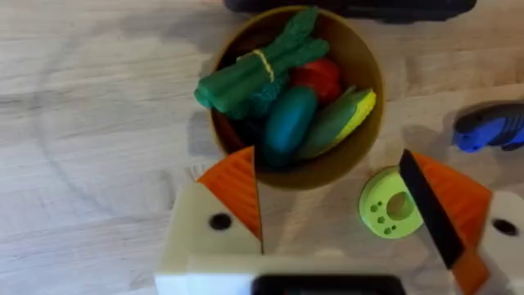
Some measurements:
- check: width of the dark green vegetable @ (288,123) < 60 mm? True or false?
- true
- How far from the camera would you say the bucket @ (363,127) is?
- 25.1 cm
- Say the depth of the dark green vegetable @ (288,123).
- 23.2 cm
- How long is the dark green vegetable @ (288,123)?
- 7.3 cm
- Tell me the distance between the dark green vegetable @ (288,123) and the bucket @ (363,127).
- 6.7 cm
